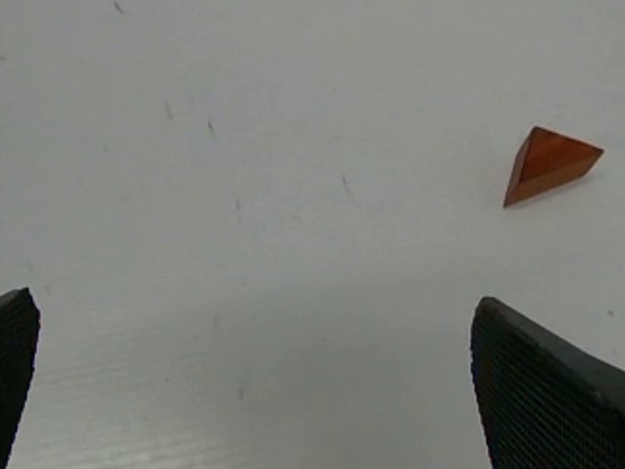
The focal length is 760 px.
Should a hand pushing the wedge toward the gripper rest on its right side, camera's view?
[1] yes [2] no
1
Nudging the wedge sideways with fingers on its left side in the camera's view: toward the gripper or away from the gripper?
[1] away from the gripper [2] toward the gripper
1
